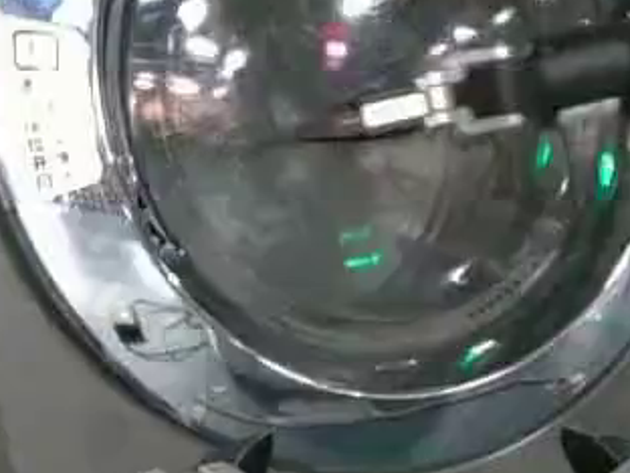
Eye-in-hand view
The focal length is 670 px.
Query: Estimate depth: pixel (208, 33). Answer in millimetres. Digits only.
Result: 484
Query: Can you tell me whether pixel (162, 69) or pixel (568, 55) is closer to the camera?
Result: pixel (568, 55)
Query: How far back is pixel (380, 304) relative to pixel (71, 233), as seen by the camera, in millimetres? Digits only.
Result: 72
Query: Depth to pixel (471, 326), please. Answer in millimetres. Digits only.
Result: 512
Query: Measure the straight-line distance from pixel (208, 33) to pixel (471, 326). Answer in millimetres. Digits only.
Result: 288
